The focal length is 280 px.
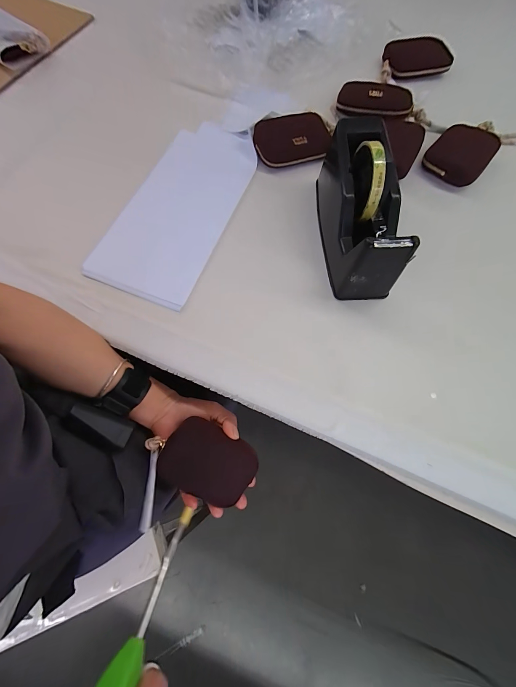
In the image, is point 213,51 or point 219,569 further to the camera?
point 219,569

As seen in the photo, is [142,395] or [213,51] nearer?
[142,395]

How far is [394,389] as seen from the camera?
0.329 m

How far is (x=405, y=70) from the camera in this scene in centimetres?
49.1

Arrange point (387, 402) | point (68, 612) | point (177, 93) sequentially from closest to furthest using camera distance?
point (387, 402) < point (68, 612) < point (177, 93)

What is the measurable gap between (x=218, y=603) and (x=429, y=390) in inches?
38.22

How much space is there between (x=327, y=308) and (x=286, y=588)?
38.18 inches

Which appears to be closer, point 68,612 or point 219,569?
point 68,612

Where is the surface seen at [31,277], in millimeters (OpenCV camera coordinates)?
(-286, -83, 351)

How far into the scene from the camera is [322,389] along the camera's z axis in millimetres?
319

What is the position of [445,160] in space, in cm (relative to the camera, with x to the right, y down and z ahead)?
(27.5, -26.9, 41.0)

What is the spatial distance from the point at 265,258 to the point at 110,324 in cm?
21.6

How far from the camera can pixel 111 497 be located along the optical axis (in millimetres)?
313

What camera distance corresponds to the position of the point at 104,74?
47.8cm

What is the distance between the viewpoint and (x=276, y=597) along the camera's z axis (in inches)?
34.12

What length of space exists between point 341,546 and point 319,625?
0.216 meters

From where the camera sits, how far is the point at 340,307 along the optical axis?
35.3 cm

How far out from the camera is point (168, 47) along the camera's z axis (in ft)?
1.635

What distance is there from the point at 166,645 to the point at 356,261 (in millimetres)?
1180

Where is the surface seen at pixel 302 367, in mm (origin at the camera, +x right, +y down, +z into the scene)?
(53, 29, 329)

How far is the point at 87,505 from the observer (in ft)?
0.990

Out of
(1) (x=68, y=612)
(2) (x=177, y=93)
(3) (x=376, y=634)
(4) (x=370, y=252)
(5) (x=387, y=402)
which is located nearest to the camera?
(4) (x=370, y=252)

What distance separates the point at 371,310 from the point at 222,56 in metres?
0.518
